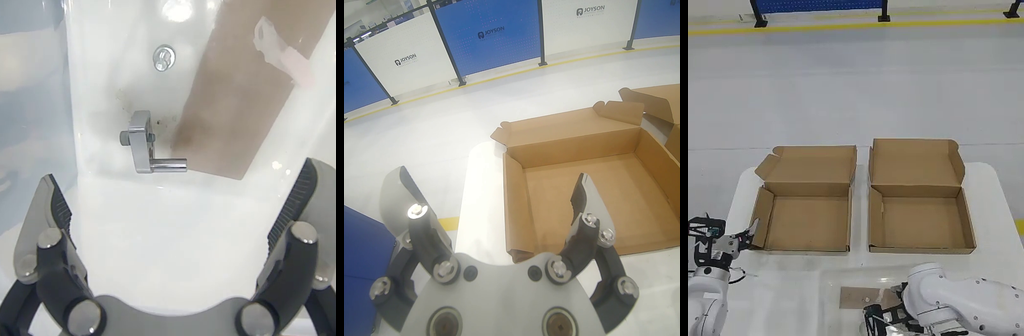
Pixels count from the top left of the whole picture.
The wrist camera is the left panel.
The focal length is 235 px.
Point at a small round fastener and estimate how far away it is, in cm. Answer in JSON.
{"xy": [165, 57], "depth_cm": 13.5}
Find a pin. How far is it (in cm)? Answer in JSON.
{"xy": [147, 150], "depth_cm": 14.9}
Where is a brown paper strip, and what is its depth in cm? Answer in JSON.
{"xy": [239, 90], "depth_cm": 14.7}
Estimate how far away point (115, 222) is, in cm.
23.0
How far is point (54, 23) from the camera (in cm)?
12.0
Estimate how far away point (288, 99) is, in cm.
15.1
